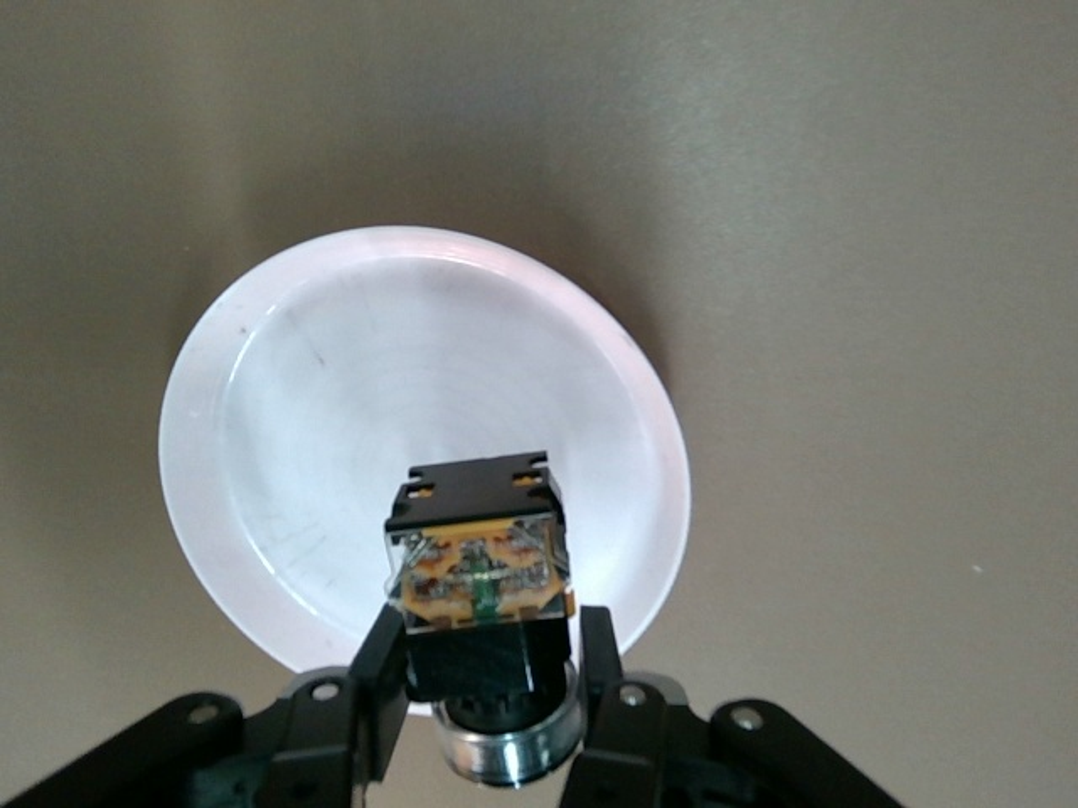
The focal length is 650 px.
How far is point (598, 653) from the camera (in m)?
0.133
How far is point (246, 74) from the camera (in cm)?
20.3
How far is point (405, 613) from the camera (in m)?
0.132
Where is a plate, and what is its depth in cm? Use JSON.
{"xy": [376, 352], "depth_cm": 22.6}
